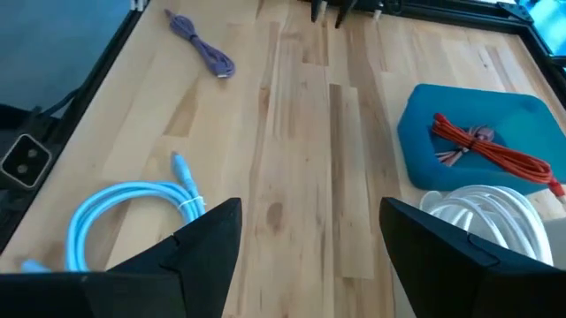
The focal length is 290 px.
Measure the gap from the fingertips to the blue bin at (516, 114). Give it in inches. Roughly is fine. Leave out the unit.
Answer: 17
